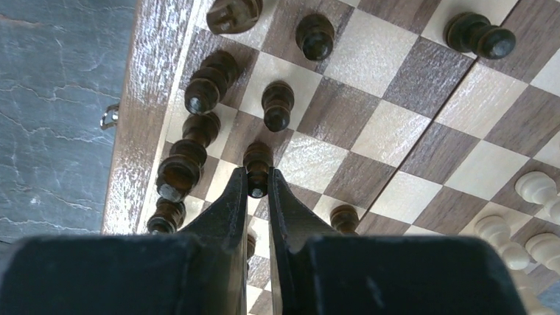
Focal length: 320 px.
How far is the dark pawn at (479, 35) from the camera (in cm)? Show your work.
Physical size ≈ 2.7 cm
Opposite edges: (445, 27), (515, 44)
Size in the image = √((515 - 445)² + (44 - 27)²) = 72 px
Distance = focal length · physical size / size in the image = 320 · 2.7 / 72 = 12.0 cm
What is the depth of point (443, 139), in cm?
15.6
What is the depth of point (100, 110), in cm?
18.5
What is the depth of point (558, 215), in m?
0.144
